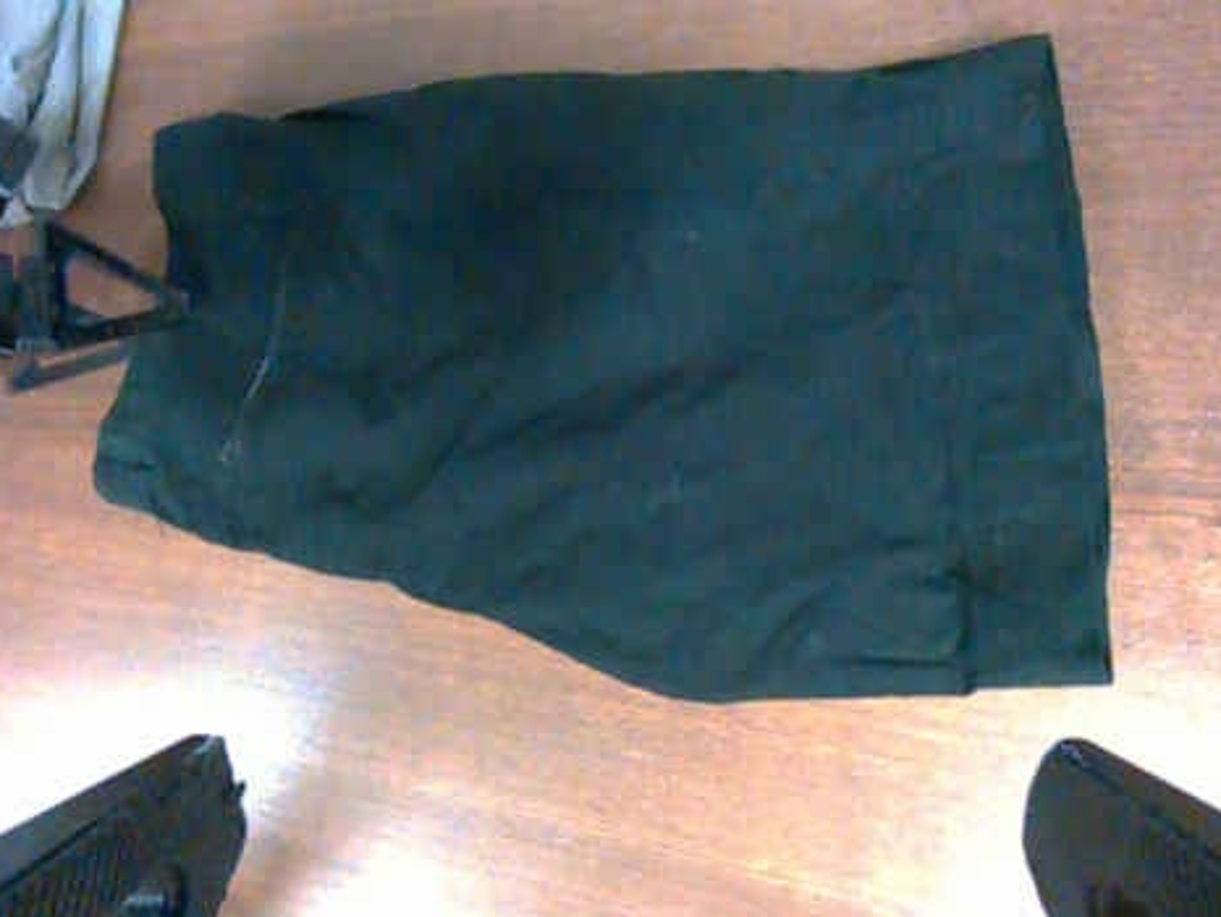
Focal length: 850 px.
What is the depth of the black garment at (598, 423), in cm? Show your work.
Physical size ~ 31.8 cm
Edges: (578, 76), (614, 675)
Size in pixels = sqrt((614 - 578)**2 + (675 - 76)**2) = 600 px
Distance from the camera = focal length * physical size / size in pixels = 850 * 31.8 / 600 = 45.0 cm
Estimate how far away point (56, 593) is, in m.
0.533
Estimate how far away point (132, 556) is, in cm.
52.0
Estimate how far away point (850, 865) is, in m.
0.371
